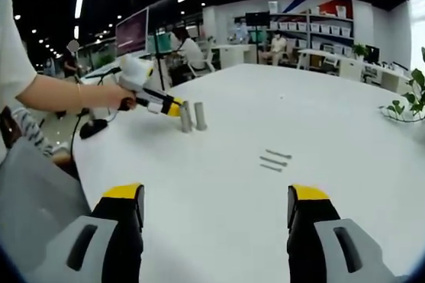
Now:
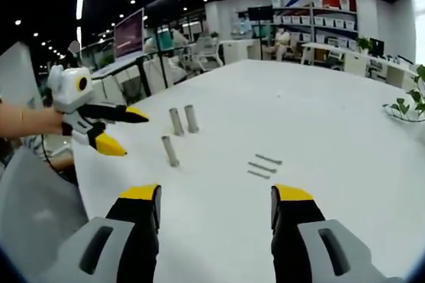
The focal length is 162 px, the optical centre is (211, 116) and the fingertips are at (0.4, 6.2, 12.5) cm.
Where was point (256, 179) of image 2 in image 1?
[268, 172]
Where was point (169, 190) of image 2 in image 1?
[177, 183]
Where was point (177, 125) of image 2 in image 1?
[185, 122]
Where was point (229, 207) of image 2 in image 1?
[244, 199]
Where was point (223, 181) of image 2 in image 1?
[236, 174]
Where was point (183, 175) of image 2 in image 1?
[194, 169]
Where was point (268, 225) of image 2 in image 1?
[284, 224]
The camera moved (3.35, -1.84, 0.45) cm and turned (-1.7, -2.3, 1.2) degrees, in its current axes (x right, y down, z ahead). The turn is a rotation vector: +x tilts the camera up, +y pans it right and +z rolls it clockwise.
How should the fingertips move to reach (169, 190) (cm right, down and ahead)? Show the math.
Same point in image 1: (177, 183)
Lens distortion: too large to triangulate
Depth ≈ 23.6 cm
Right of the camera ≈ -6.8 cm
Down from the camera ≈ 12.0 cm
Offset = (right, down, depth) - fingertips = (-6.8, 12.0, 23.6) - (0.4, 6.2, 12.5) = (-7.2, 5.8, 11.1) cm
Is that point where the fingertips would close? no
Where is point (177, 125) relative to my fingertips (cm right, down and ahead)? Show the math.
Same point in image 1: (185, 122)
Lens distortion: small
With the camera's turn undone = (185, 122) rotated by (1.7, 2.3, -1.2) degrees = (192, 118)
Parallax in x = 192 - 177 = 15 px
Pixels from centre = 192 - 211 = -19 px
Depth = (focal length · move right - pixels from centre · move ahead) / parallax = (162 · 3.35 - (-19) · 0.45) / 15 = (542.7 - (-8.55)) / 15 = 551.25 / 15 = 36.8 cm
Right of the camera = (x - centre x) · depth / focal length = (177 - 211) · 36.8 / 162 = -7.7 cm
Down from the camera = (y - centre y) · depth / focal length = (125 - 116) · 36.8 / 162 = 2.0 cm
Offset = (right, down, depth) - fingertips = (-7.7, 2.0, 36.8) - (0.4, 6.2, 12.5) = (-8.1, -4.2, 24.3) cm
Is that point where the fingertips would close? no
